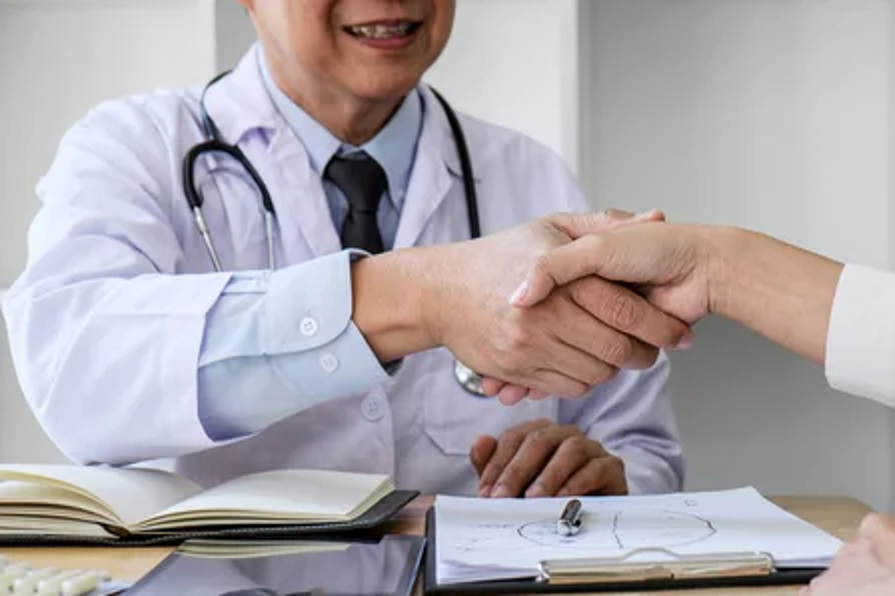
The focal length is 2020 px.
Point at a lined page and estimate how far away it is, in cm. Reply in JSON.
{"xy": [280, 499], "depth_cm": 119.1}
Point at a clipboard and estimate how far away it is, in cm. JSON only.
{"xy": [624, 573], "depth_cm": 100.5}
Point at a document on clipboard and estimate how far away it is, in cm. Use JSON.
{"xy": [618, 545], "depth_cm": 106.7}
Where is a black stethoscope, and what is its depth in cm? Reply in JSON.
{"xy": [268, 205], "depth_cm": 153.0}
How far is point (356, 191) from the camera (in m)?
1.577
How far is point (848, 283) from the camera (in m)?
1.155
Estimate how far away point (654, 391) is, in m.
1.626
